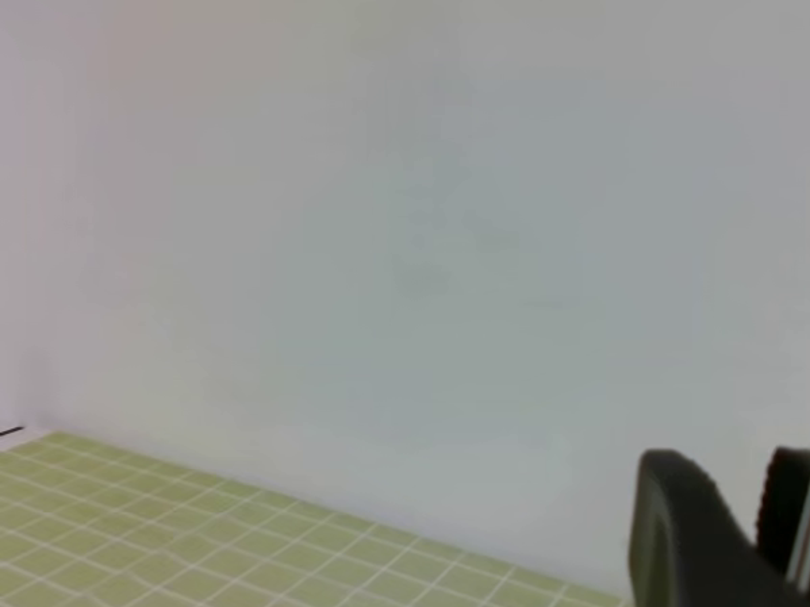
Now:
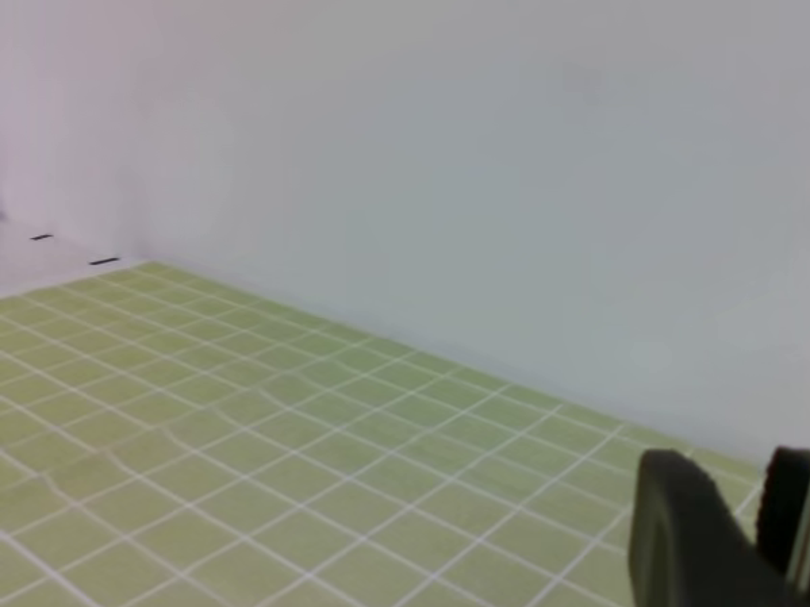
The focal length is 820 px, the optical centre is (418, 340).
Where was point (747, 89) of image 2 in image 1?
[524, 310]
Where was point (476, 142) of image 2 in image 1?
[337, 338]
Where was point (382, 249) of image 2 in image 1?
[265, 418]
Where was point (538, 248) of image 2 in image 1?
[390, 418]
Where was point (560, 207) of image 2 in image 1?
[404, 388]
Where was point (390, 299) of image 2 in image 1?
[274, 459]
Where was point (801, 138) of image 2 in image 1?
[562, 344]
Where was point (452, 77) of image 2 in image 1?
[315, 290]
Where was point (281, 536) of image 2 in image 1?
out of view
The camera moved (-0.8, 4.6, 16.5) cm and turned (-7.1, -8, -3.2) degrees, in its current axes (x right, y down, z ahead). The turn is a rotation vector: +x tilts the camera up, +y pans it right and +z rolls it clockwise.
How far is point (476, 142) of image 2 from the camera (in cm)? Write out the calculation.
In image 1: (337, 338)
Lens distortion: small
Without the rotation = (337, 338) rotated by (7.1, 8, 3.2) degrees = (455, 235)
Shift in y = 235 - 142 = 93 px
Pixels from centre = 235 - 340 = -105 px
Depth = (focal length * move down - pixels from centre * move ahead) / shift = (820 * 4.6 - (-105) * 16.5) / 93 = (3772 - (-1732.5)) / 93 = 5504.5 / 93 = 59.2 cm
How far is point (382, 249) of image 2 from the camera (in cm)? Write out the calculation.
In image 1: (265, 418)
Lens distortion: small
Without the rotation = (265, 418) rotated by (7.1, 8, 3.2) degrees = (380, 310)
Shift in y = 310 - 249 = 61 px
Pixels from centre = 310 - 340 = -30 px
Depth = (focal length * move down - pixels from centre * move ahead) / shift = (820 * 4.6 - (-30) * 16.5) / 61 = (3772 - (-495)) / 61 = 4267 / 61 = 70.0 cm
